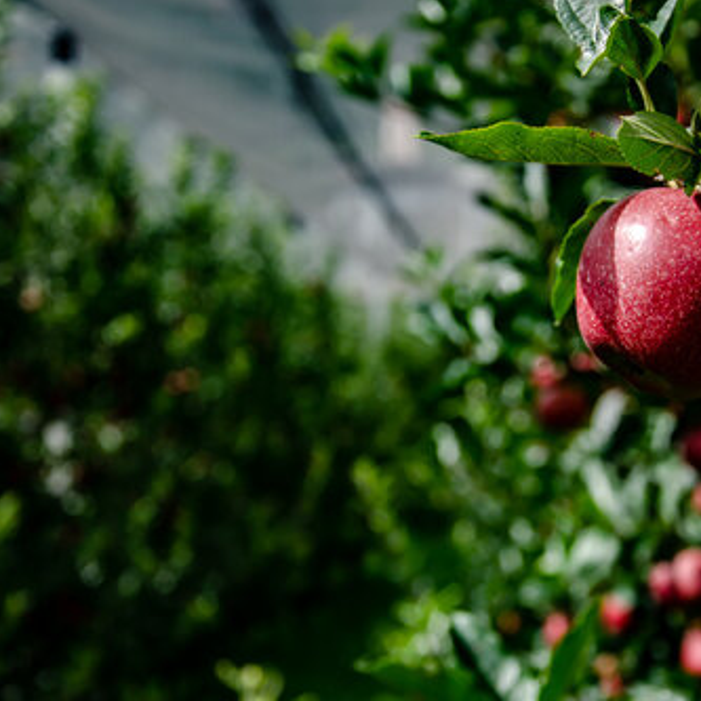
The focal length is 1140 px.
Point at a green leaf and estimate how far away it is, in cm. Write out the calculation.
Pixel: (533, 144)
Endpoints: (419, 135), (619, 150)
Size in pixels = sqrt((619 - 419)^2 + (150 - 135)^2) = 201 px
Real size: about 6.9 cm
Distance from the camera = focal length * real size / size in pixels = 1140 * 6.9 / 201 = 39.1 cm
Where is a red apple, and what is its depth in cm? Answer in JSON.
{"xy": [664, 297], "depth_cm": 41.2}
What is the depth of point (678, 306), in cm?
41.1
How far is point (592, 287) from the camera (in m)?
0.432
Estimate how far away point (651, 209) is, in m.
0.415
